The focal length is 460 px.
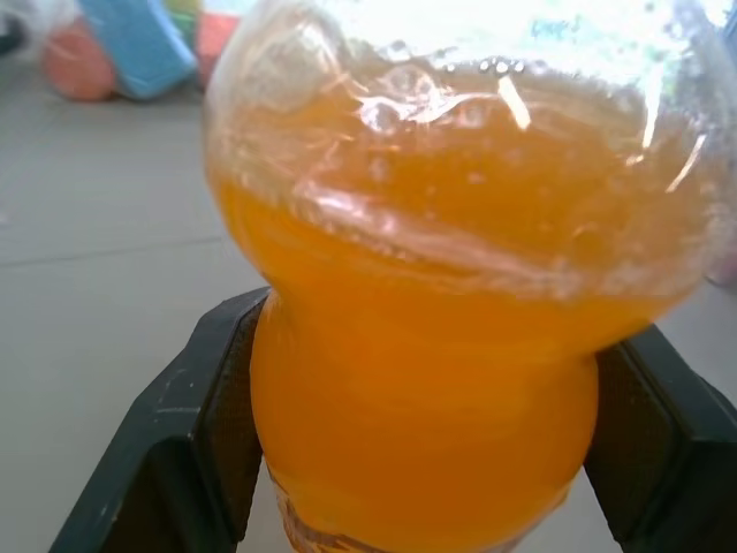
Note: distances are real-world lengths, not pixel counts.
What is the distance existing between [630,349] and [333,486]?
0.049m

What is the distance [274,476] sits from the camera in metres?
0.072

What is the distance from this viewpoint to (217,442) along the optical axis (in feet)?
0.199

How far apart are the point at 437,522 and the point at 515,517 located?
1.2 cm

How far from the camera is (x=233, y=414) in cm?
6.5

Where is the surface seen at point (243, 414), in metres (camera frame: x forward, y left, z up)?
(0.069, 0.019, -0.020)

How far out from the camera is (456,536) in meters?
0.063

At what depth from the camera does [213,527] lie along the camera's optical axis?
0.064 m

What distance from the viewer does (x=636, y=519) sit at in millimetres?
65

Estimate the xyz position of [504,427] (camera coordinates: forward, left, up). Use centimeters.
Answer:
(6.4, -1.9, -2.1)

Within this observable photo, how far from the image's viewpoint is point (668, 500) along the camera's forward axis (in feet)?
0.203

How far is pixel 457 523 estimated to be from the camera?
6.3cm

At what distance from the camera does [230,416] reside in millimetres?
64

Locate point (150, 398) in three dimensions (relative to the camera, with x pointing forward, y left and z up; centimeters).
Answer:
(6.2, 3.0, -1.6)

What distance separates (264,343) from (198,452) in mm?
17

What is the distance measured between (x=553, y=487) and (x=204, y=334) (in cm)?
5.8

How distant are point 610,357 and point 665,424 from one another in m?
0.011

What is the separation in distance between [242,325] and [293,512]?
3.2 cm
